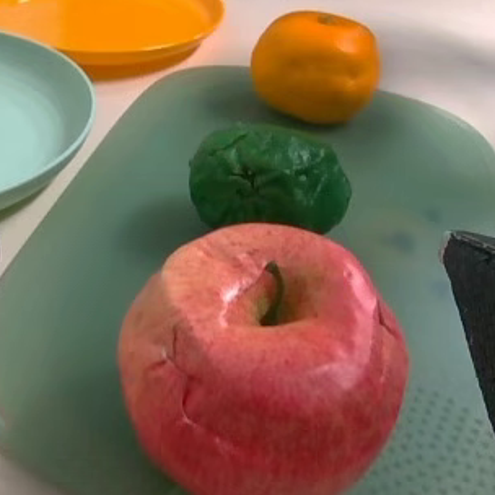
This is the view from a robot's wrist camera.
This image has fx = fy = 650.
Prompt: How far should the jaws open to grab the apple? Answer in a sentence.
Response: The apple has a width of 7.1 cm.

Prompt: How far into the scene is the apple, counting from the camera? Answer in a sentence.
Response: The apple has a depth from the camera of 15.0 cm.

